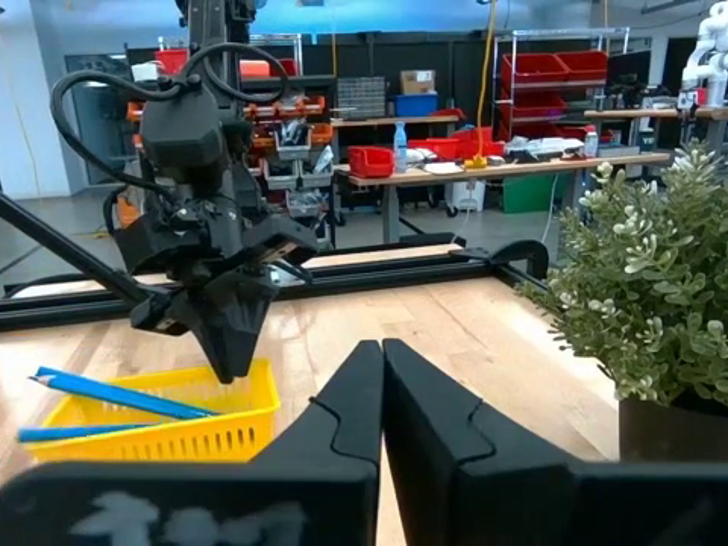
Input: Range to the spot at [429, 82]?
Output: About 435.4 cm from the camera.
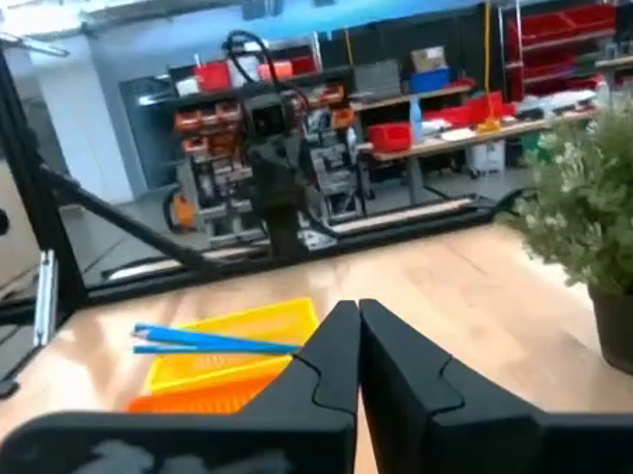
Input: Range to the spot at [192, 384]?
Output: About 35.5 cm from the camera.
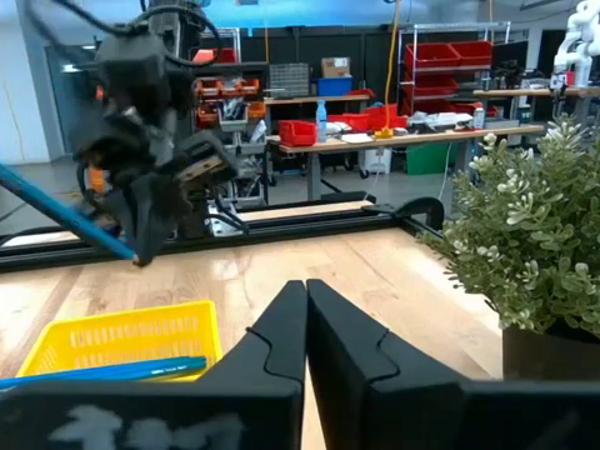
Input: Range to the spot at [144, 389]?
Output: About 3.3 cm from the camera.
